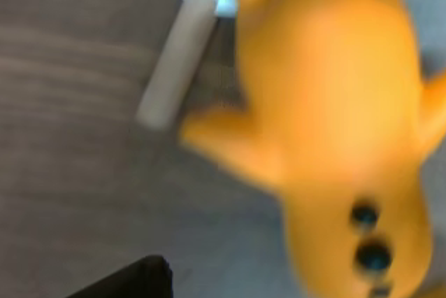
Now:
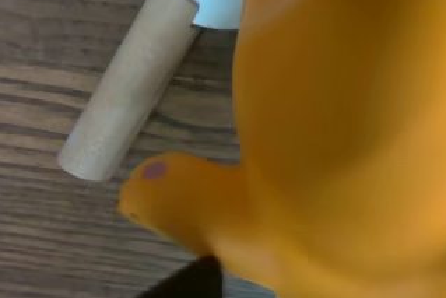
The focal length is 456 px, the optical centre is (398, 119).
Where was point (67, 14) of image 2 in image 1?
[135, 8]
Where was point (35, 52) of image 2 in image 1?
[109, 33]
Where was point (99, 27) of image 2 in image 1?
[156, 17]
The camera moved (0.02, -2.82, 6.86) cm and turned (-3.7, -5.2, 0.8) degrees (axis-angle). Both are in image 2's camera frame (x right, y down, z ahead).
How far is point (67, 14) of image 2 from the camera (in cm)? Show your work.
Same point in image 1: (135, 8)
Lens distortion: too large to triangulate
Estimated depth ~ 13.0 cm
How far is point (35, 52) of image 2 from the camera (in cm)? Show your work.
Same point in image 1: (109, 33)
Lens distortion: too large to triangulate
Estimated depth ~ 13.3 cm
